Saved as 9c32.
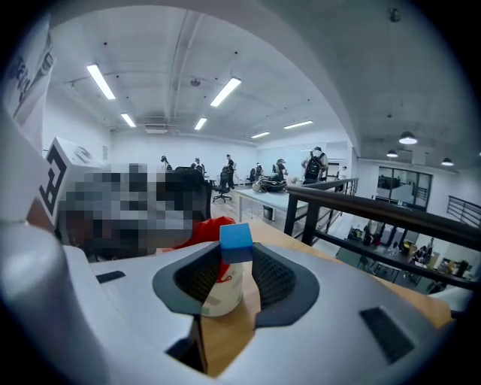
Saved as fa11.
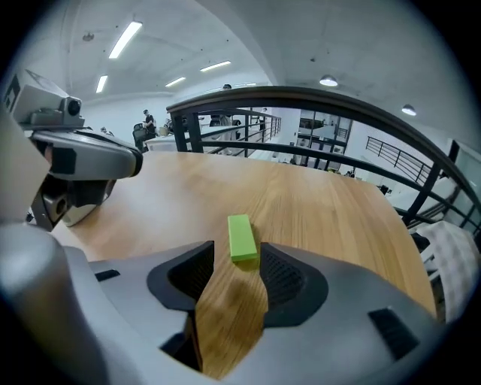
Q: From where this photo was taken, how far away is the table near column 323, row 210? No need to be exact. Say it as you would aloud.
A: Eighteen centimetres.
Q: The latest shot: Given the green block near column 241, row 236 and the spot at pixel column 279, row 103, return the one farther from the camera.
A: The spot at pixel column 279, row 103.
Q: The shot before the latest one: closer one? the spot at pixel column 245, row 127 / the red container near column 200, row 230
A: The red container near column 200, row 230.
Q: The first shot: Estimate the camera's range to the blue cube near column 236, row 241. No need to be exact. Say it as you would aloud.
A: Ten centimetres.
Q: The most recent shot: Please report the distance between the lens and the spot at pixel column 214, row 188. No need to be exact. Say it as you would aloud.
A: Twenty-five centimetres.
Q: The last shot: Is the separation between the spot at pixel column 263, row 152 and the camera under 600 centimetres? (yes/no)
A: Yes.
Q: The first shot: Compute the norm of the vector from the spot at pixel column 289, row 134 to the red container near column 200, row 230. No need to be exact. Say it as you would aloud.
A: Six hundred eleven centimetres.
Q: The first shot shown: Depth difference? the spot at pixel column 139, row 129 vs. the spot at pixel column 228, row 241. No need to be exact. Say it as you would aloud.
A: Three hundred sixty-seven centimetres.
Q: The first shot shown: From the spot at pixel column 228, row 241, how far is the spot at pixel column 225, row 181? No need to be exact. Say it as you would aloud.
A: Three hundred forty-eight centimetres.
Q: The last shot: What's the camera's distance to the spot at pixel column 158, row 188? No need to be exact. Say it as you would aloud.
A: Twenty-five centimetres.
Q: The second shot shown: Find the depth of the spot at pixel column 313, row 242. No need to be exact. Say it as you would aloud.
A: Thirteen centimetres.
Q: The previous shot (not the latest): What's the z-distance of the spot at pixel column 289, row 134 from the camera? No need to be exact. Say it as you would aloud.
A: Five hundred six centimetres.
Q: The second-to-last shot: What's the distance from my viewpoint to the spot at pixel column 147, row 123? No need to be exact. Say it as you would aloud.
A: Three hundred sixty centimetres.
